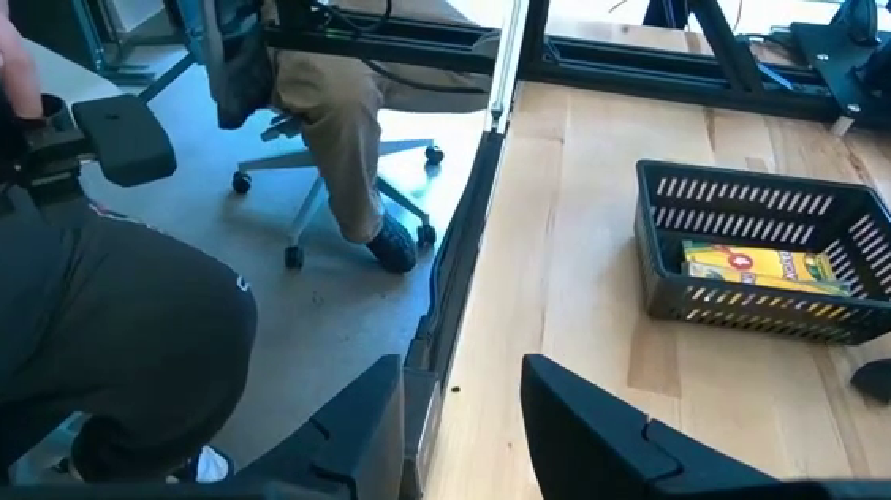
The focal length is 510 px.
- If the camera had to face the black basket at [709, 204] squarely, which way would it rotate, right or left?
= right
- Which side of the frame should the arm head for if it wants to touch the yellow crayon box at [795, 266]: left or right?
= right
